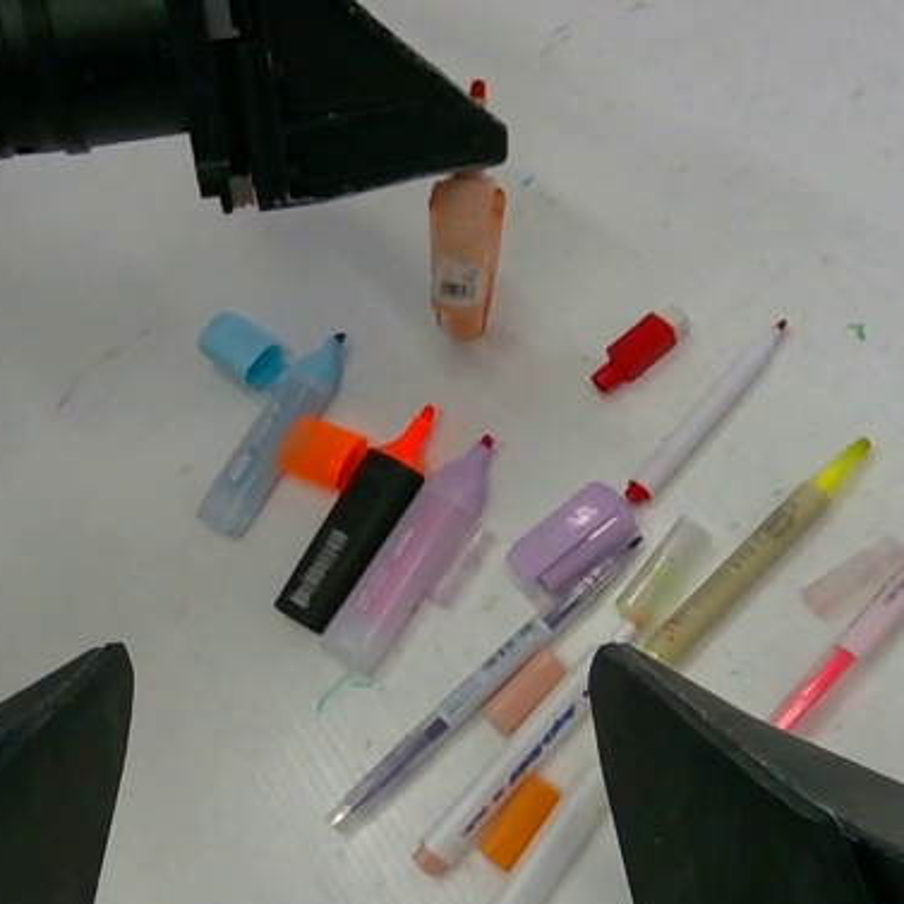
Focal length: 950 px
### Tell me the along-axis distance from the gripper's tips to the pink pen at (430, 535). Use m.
0.135 meters

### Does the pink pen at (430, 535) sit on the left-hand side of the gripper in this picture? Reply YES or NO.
NO

